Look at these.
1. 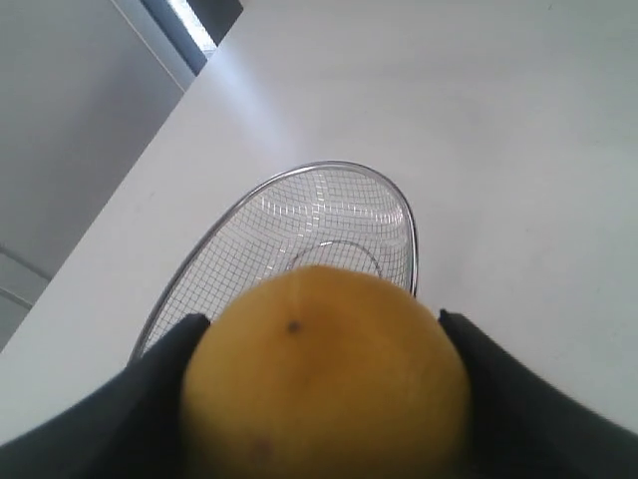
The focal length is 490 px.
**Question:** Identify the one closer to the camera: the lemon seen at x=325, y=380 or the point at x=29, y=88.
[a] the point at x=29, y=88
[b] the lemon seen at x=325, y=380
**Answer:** b

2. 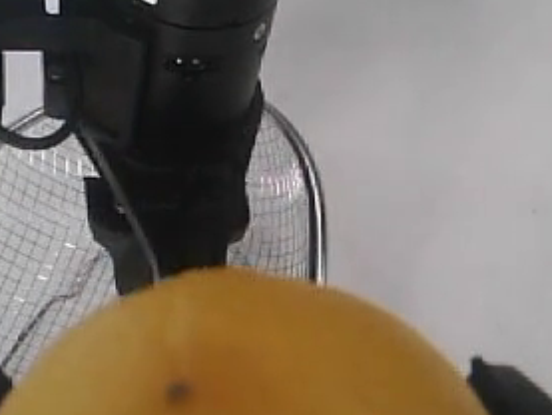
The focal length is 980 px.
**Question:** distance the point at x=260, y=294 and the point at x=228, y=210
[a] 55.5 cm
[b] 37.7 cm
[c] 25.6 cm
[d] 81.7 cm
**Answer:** c

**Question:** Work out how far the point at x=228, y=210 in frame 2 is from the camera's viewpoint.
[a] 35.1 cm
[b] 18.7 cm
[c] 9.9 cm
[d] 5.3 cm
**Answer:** a

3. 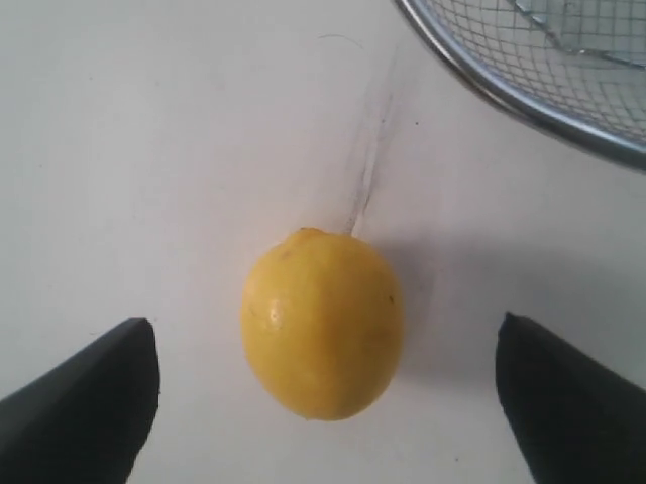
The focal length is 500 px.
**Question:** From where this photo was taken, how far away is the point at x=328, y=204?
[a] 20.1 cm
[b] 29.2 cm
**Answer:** a

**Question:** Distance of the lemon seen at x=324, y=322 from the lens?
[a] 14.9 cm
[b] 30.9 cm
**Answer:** a

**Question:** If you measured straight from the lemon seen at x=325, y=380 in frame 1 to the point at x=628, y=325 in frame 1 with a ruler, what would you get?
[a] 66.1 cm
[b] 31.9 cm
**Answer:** b

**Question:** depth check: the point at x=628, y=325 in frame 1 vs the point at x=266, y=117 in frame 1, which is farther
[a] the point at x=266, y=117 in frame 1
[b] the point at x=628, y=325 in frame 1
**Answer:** a

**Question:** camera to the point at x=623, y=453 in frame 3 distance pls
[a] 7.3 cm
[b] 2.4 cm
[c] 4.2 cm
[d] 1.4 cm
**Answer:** a

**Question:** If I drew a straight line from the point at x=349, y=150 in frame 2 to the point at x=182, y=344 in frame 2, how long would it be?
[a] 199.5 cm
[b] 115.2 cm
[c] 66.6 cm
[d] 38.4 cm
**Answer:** d

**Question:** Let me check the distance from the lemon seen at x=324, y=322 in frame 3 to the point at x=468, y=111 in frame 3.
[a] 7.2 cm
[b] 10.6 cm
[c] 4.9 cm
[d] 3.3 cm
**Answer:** b

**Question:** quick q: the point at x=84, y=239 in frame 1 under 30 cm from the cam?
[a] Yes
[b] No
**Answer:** b

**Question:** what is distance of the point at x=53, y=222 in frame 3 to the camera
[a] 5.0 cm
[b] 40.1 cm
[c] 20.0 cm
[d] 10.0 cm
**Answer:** c

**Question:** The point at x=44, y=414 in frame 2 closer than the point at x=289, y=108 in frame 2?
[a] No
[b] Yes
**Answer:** b

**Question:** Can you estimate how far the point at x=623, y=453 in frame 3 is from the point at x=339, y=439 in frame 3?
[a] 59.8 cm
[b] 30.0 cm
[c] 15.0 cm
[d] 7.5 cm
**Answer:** c

